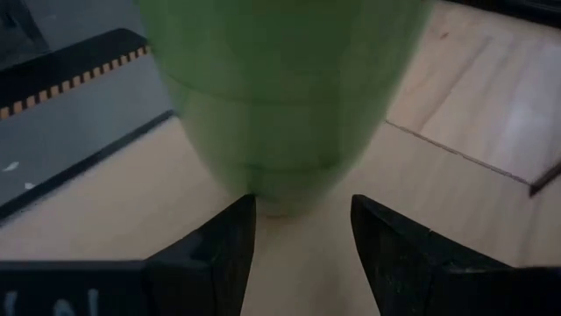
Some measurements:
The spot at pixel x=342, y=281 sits 11.7 cm from the camera.
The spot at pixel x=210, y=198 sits 14.0 cm from the camera.
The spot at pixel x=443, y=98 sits 28.3 cm from the camera.
